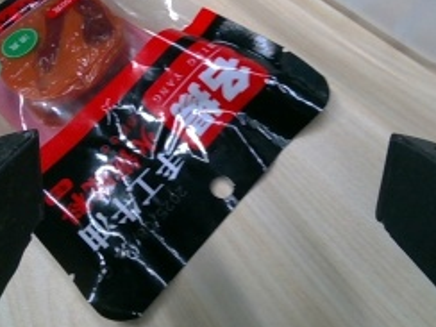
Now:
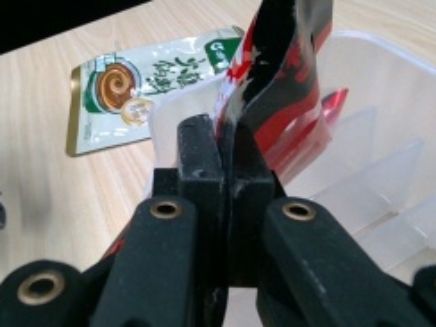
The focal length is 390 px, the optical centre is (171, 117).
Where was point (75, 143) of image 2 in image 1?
out of view
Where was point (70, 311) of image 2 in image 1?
on the gripper
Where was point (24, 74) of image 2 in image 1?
out of view
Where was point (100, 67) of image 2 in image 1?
out of view
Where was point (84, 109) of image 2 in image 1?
out of view
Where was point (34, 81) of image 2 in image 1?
out of view
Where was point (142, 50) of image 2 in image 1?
out of view
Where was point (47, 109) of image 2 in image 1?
out of view
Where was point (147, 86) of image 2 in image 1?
out of view
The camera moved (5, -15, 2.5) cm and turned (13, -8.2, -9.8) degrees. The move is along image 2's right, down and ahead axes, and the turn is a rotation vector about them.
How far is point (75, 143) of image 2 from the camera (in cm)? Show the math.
In image 1: out of view, so can't triangulate
Estimated depth ≈ 31.6 cm
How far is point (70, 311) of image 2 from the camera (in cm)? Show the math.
In image 1: it moves with the camera, so can't triangulate
Estimated depth ≈ 5.0 cm
